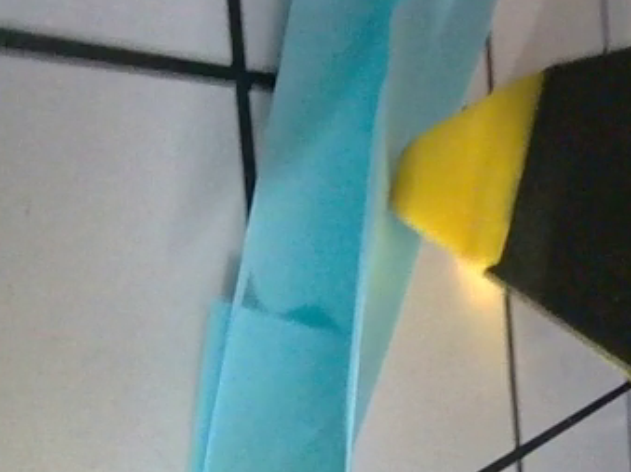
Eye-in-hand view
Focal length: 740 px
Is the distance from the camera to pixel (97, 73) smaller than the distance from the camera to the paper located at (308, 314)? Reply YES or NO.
YES
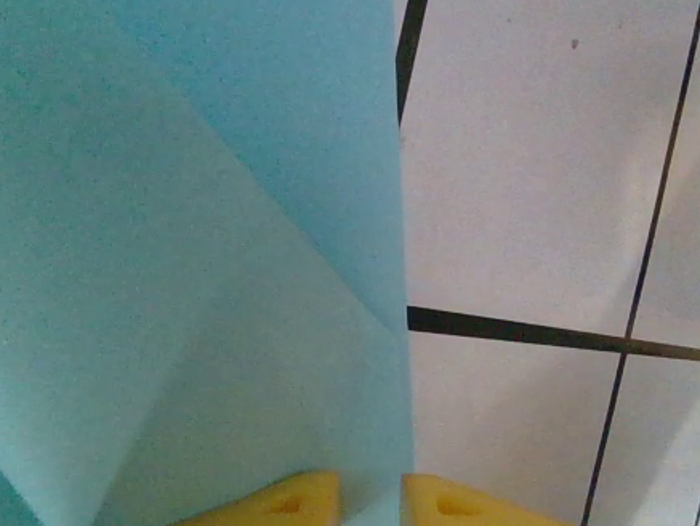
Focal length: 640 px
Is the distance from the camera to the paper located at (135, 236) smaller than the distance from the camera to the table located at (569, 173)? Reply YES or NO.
YES
